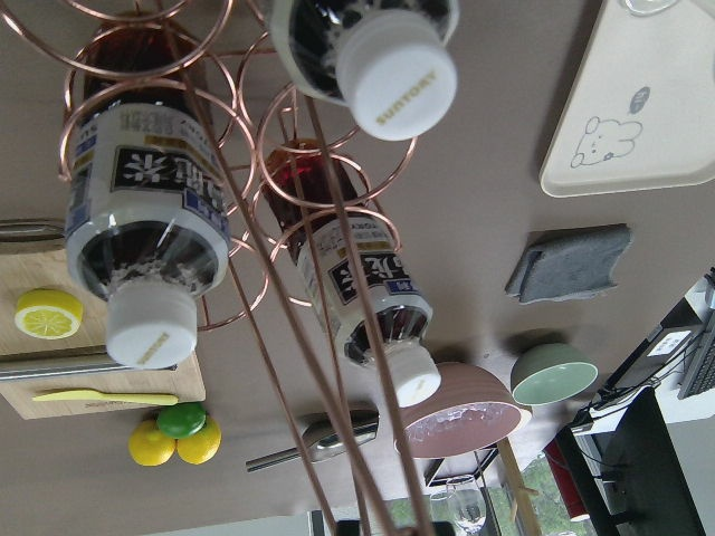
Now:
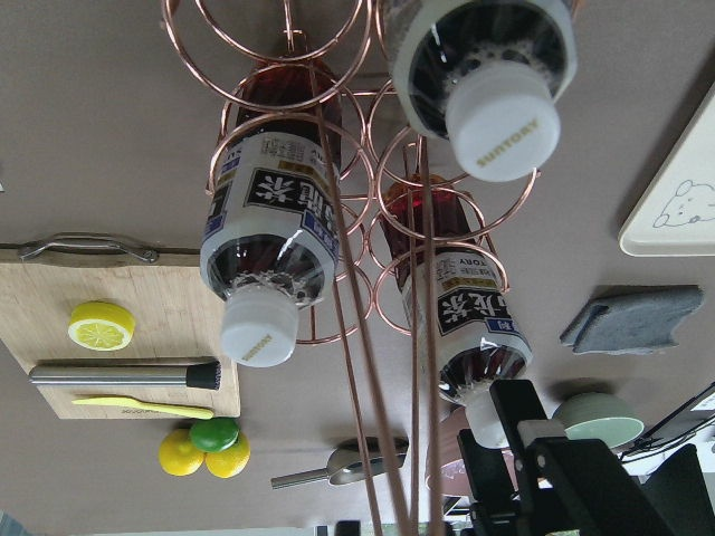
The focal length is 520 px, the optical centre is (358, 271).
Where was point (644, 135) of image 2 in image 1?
[544, 75]
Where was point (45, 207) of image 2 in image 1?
out of view
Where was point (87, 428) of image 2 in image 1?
[54, 427]
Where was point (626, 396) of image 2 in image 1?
[580, 345]
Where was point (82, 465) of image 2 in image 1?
[55, 467]
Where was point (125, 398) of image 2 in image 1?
[86, 390]
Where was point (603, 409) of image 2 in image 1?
[559, 357]
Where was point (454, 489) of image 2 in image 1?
[426, 453]
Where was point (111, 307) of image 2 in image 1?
[55, 293]
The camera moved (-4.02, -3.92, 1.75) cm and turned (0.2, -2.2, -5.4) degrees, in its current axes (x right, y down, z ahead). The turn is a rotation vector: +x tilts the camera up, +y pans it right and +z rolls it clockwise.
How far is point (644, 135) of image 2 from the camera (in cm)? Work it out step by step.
Match in image 1: (544, 75)
Lens distortion: small
Corrected for the turn = (544, 75) rotated by (-0.2, 2.2, 5.4) degrees = (584, 94)
Shift in x = 584 - 644 = -60 px
Pixels from centre = 584 - 358 = 226 px
Depth = (focal length * move right - pixels from centre * move ahead) / shift = (520 * (-4.02) - 226 * 1.75) / (-60) = (-2090.4 - 395.5) / (-60) = -2485.9 / (-60) = 41.4 cm
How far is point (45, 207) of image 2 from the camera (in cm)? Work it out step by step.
Match in image 1: out of view, so can't triangulate
Estimated depth: about 42.8 cm
